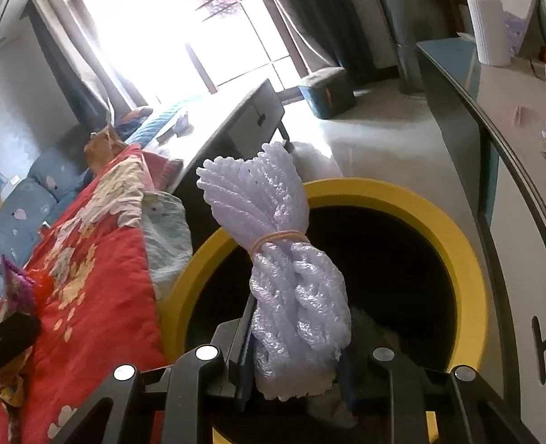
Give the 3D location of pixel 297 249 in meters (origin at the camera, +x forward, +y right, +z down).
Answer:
(0.110, 0.010, 0.011)

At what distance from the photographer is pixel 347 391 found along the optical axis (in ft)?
0.21

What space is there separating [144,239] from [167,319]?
9.9 cm

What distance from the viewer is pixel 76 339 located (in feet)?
0.59

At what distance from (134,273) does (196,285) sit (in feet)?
0.22

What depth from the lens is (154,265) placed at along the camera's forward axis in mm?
286

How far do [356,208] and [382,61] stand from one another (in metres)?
1.79

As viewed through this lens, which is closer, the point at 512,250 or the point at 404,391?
the point at 404,391

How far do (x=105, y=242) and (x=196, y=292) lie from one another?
0.13 meters

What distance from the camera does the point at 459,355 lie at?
117 millimetres

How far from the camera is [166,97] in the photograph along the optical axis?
2.39m

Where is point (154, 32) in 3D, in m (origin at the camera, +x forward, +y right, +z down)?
(1.884, -1.100, -1.704)

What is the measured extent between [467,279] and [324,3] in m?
1.75

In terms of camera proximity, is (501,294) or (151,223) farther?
(501,294)

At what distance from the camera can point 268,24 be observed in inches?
68.52

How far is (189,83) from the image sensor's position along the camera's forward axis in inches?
88.87

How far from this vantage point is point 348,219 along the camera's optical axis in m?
0.27

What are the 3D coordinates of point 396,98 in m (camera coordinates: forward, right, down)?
(1.401, 0.717, -0.740)

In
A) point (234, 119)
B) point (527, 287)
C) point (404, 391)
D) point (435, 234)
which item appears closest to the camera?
point (404, 391)

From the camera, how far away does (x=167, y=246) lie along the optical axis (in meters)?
0.35

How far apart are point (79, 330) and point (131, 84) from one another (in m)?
2.83

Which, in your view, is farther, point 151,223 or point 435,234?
point 151,223

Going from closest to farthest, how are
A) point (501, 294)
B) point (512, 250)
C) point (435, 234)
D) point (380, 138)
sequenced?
point (435, 234), point (512, 250), point (501, 294), point (380, 138)
